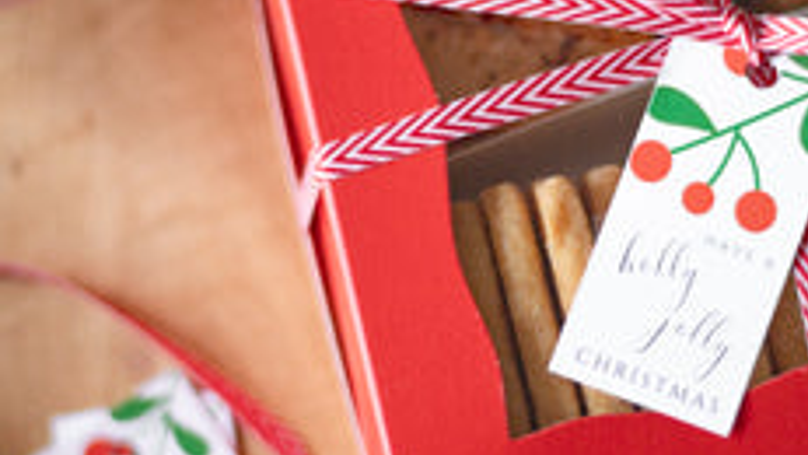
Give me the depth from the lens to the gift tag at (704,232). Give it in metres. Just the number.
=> 0.506
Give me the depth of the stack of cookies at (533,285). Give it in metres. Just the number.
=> 0.505
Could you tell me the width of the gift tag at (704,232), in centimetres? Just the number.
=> 4.1
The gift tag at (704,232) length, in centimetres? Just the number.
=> 8.2
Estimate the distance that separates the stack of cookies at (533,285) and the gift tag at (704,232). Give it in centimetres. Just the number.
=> 3.9
